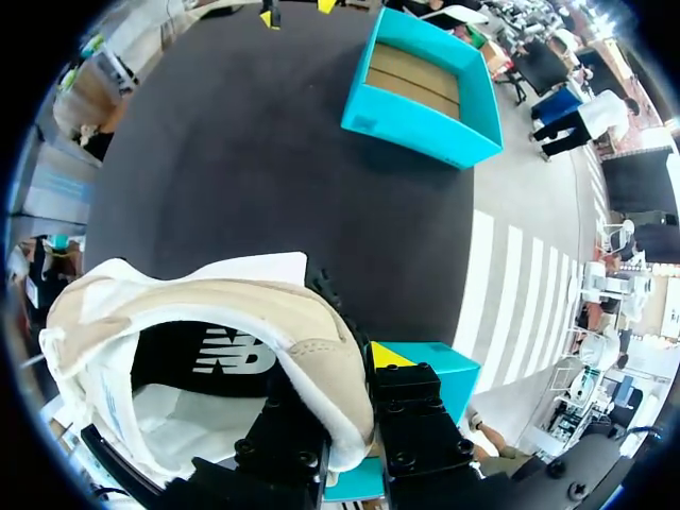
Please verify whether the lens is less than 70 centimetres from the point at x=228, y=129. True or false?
true
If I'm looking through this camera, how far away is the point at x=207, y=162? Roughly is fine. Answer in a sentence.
I'd say 33 centimetres.
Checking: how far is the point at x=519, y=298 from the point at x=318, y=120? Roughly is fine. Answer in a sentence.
The distance is about 205 centimetres.
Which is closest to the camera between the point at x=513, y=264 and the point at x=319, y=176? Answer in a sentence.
That would be the point at x=319, y=176.
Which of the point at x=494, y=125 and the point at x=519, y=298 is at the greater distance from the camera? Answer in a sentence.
That's the point at x=519, y=298.
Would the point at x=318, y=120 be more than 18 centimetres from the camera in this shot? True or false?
true
